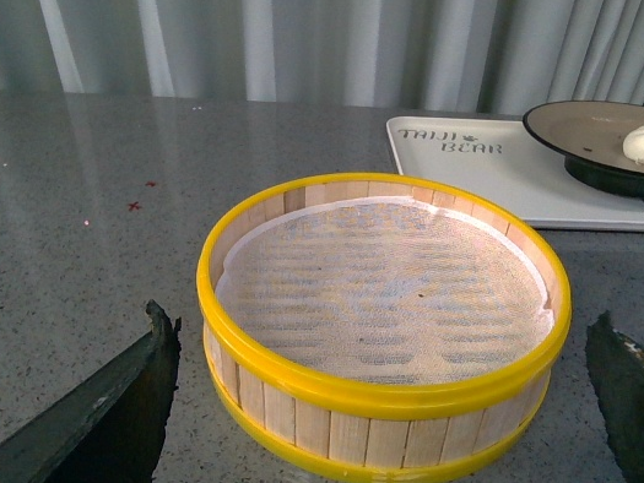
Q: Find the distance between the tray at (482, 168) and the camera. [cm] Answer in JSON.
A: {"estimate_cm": 57.1}
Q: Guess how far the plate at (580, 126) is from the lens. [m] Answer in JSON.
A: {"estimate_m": 0.583}
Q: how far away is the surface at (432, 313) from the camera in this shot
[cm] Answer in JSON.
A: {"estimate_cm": 31.1}
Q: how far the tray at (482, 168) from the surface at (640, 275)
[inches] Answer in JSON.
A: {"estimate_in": 8.6}
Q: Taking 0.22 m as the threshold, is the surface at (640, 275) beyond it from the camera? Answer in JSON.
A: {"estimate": true}
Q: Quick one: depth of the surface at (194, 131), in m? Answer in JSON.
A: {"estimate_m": 0.634}
